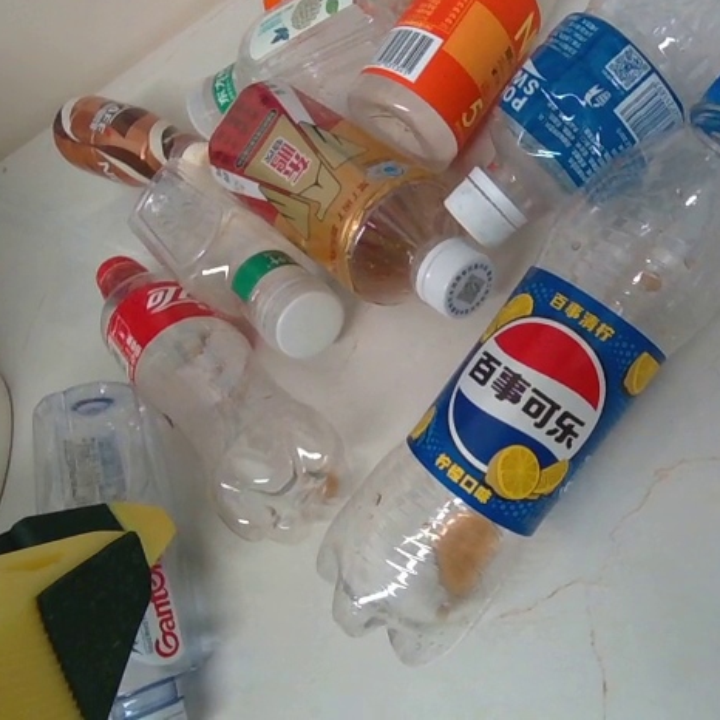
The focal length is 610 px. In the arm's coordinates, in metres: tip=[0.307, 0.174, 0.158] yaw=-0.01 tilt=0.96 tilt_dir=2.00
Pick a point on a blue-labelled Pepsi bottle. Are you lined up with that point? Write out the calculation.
Blue-labelled Pepsi bottle: at (546, 411)
Spot straight below the gripper: (656, 578)
Offset right in the image: about -0.016 m
Offset up in the image: about 0.049 m
Image right, in the arm's axes = (cos(yaw), sin(yaw)) = (cos(-0.01), sin(-0.01)) = (1.000, -0.010)
Image up, in the arm's axes = (-sin(yaw), cos(yaw)) = (0.010, 1.000)
Move = offset right * image right + offset up * image up = -0.016 * (1.000, -0.010) + 0.049 * (0.010, 1.000) = (-0.016, 0.049) m
Goal = tip + move = (0.307, 0.174) + (-0.016, 0.049) = (0.291, 0.223) m
Distance to move = sqrt((-0.016)^2 + 0.049^2) = 0.052 m
Lined up (within 0.02 m)? 0.052 >= 0.02, so no
